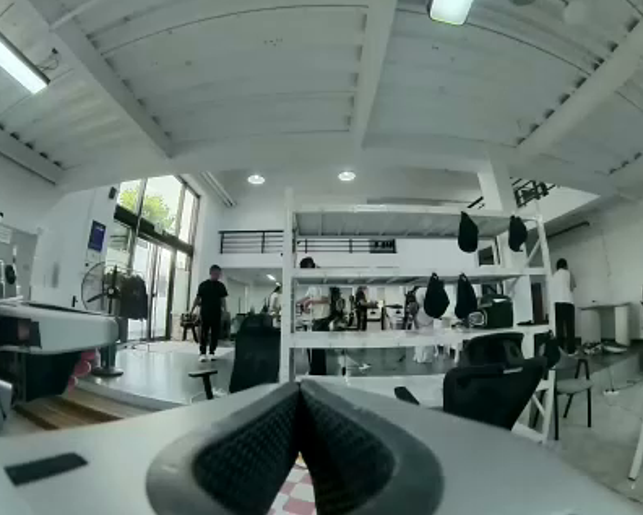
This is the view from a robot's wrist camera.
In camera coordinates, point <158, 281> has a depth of 504.6 cm.
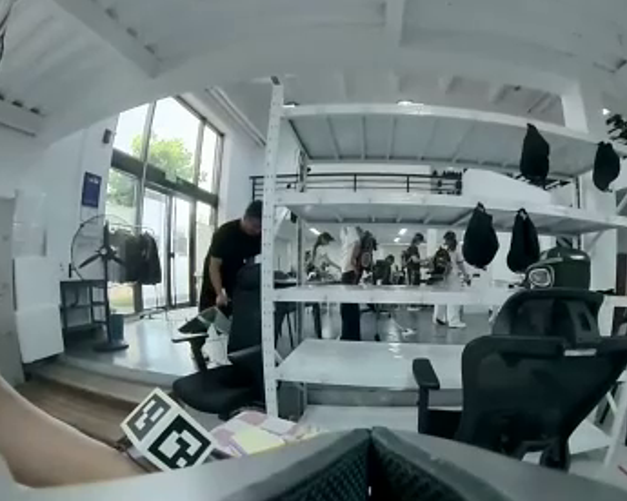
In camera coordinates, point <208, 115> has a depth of 622.5 cm.
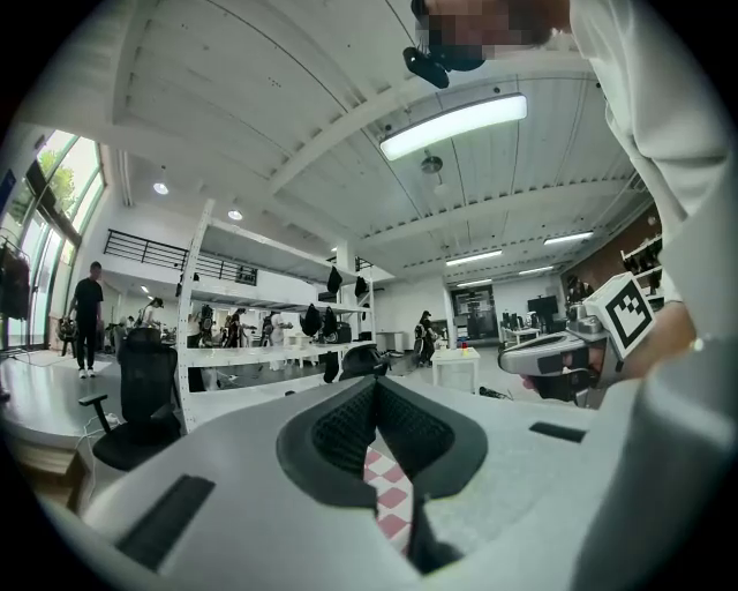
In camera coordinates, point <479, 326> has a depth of 549.7 cm.
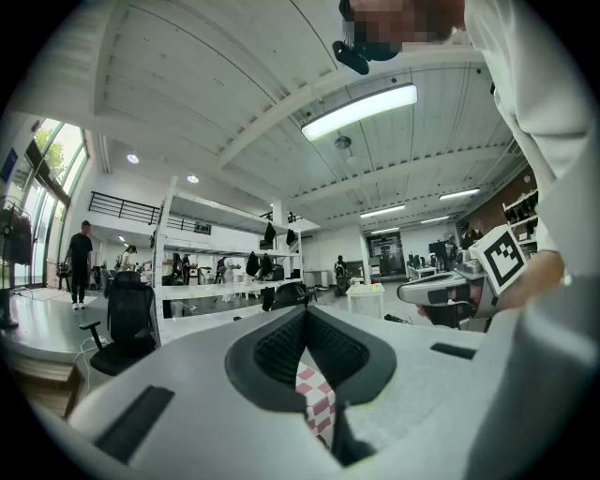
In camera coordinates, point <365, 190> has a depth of 275.8 cm.
